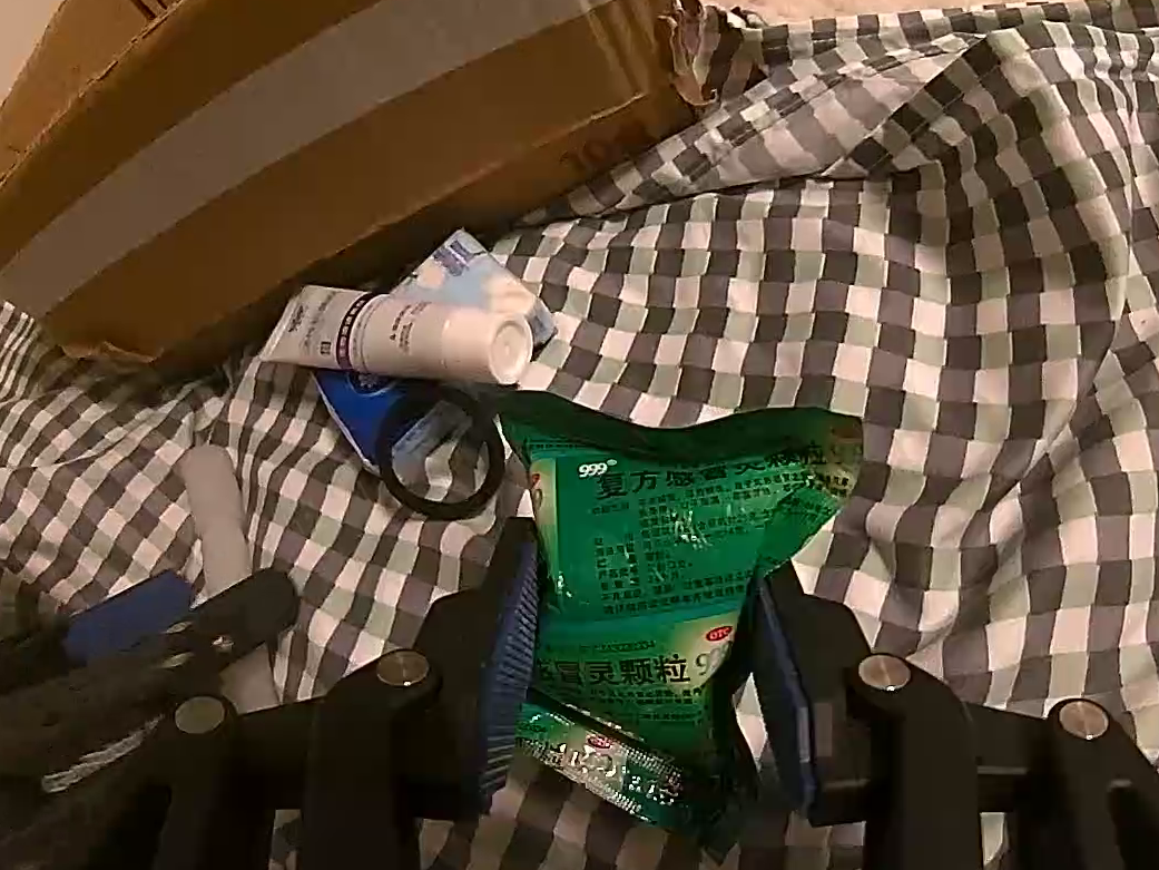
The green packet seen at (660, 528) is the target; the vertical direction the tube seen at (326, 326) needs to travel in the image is down.
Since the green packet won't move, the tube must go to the right in the image to meet it.
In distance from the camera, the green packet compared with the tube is closer.
